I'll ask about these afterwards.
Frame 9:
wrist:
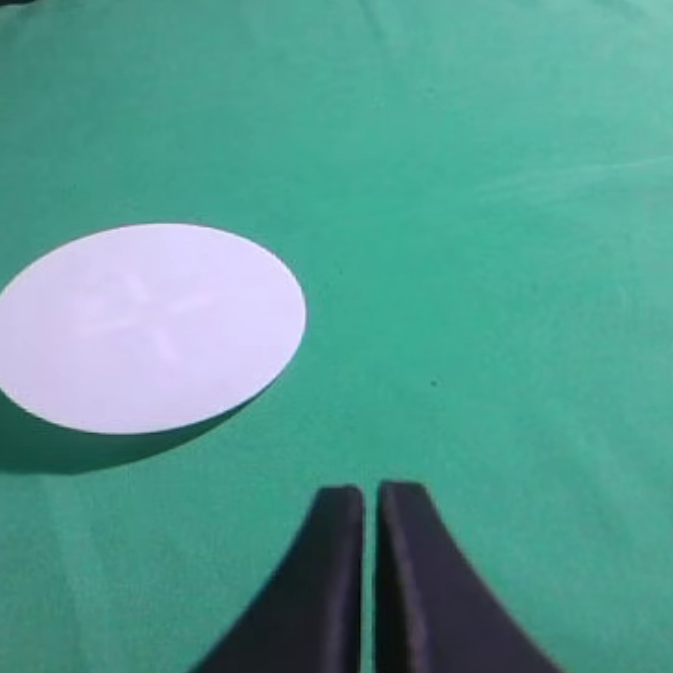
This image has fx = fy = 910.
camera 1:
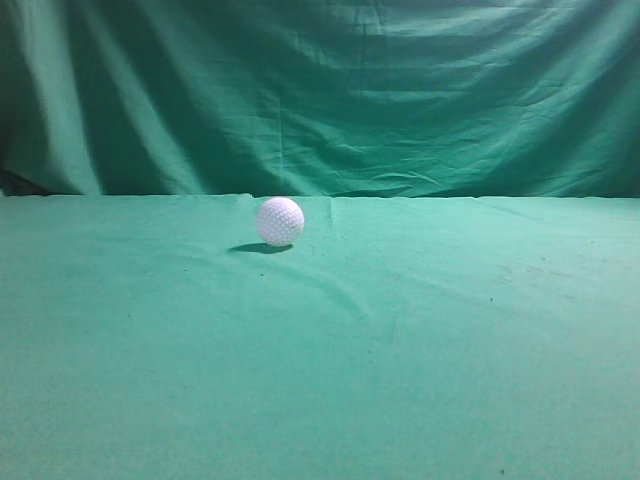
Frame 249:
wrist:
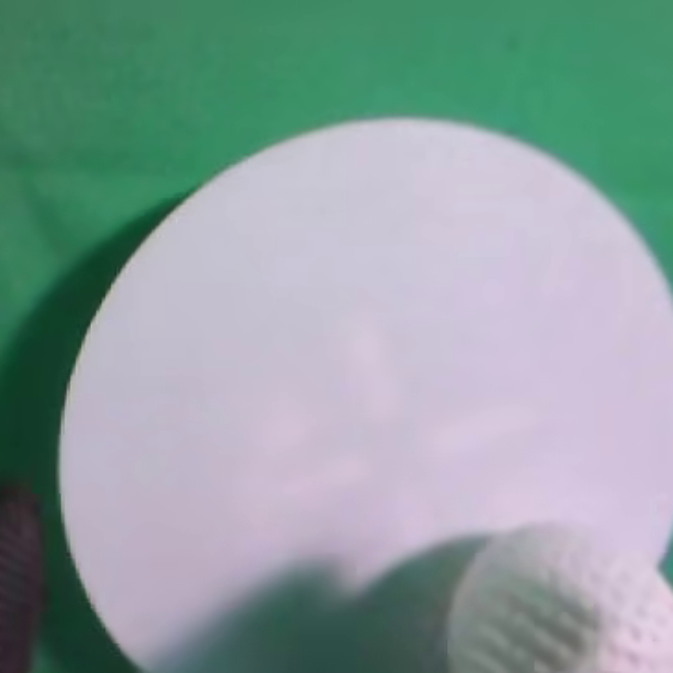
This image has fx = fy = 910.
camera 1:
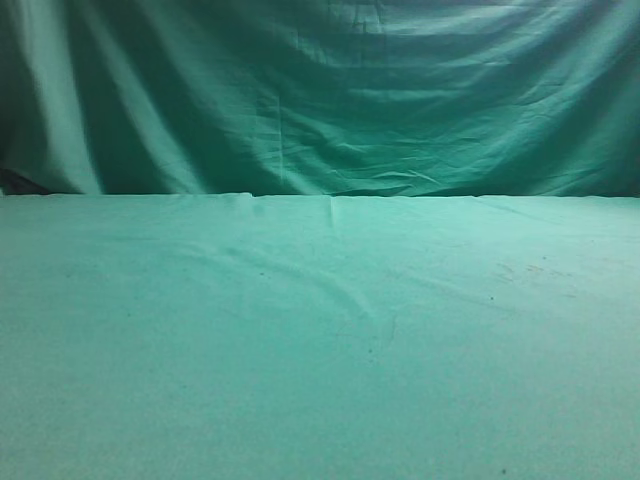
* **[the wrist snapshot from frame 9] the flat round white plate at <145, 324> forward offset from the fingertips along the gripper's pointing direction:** 8.5 in.
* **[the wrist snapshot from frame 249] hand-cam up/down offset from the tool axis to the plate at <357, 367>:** Up: 0.2 in.
